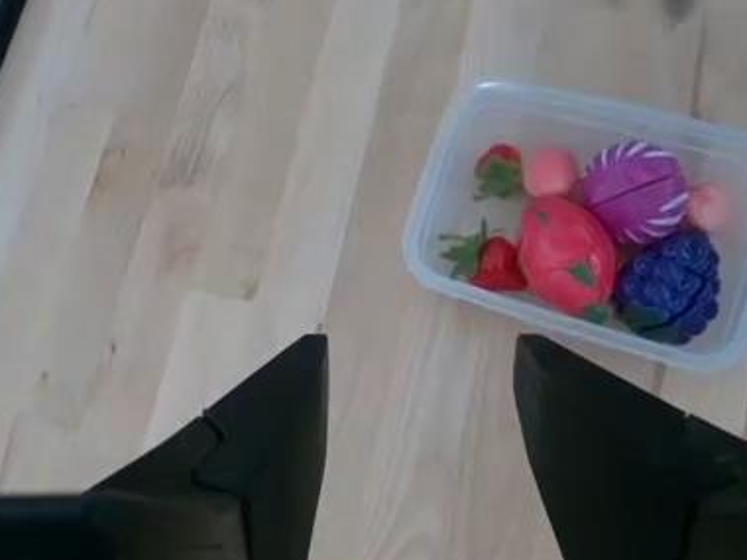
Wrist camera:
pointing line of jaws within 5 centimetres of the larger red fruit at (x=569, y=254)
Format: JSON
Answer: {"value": false}
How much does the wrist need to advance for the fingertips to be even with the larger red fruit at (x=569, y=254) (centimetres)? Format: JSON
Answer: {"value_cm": 20}
